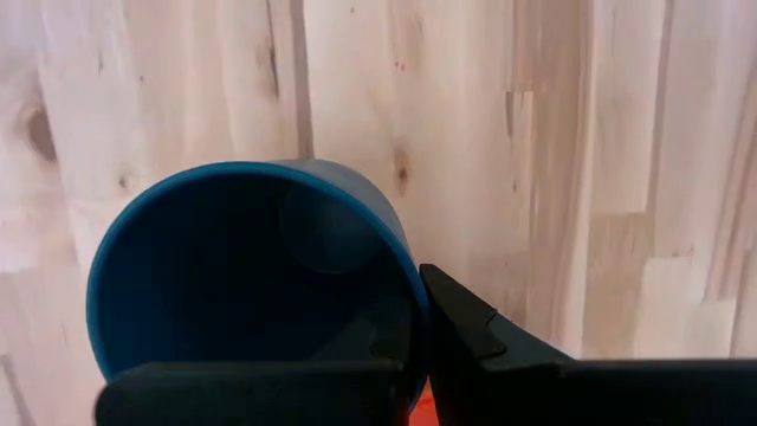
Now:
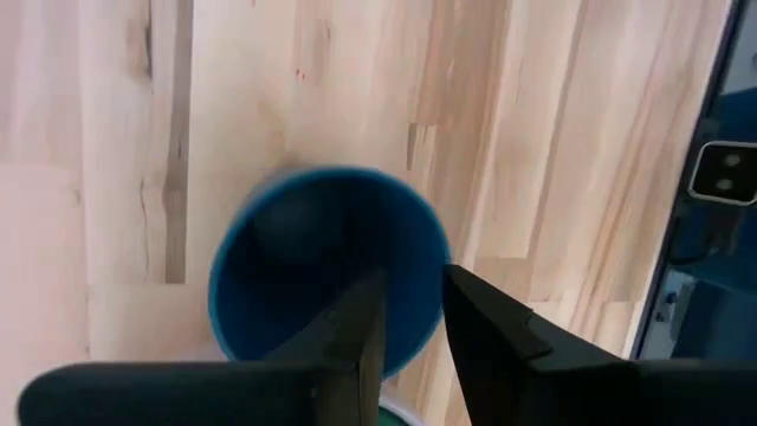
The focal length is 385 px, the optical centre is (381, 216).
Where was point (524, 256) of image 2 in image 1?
[642, 209]
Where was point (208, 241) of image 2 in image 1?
hidden
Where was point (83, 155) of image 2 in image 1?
hidden
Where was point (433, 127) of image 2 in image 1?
[529, 93]
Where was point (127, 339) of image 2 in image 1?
hidden
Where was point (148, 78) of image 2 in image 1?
[276, 95]
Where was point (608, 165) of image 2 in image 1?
[730, 98]
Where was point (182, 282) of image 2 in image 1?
hidden
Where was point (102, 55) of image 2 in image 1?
[240, 83]
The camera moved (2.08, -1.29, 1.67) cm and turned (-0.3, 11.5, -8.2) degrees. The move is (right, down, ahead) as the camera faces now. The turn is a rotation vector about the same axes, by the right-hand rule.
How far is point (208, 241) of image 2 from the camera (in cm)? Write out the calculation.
In image 1: hidden, so can't triangulate
Estimated depth: about 20.2 cm
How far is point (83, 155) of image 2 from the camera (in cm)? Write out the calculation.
In image 1: hidden, so can't triangulate
Estimated depth: about 17.5 cm
